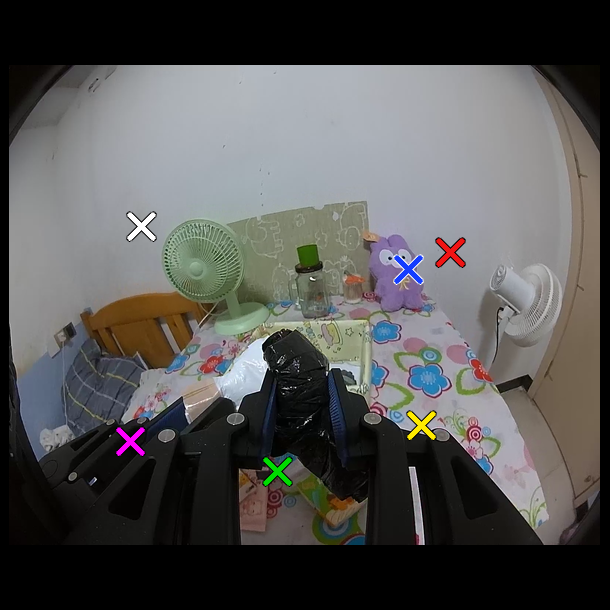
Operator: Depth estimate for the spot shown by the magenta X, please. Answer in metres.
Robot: 0.087 metres
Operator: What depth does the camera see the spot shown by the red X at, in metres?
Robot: 0.611 metres
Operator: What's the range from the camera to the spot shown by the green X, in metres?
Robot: 0.253 metres
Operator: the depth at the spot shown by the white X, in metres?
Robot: 0.650 metres
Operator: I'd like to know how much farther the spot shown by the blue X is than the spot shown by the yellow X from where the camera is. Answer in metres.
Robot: 0.275 metres
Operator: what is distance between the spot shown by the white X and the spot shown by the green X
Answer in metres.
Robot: 0.889 metres
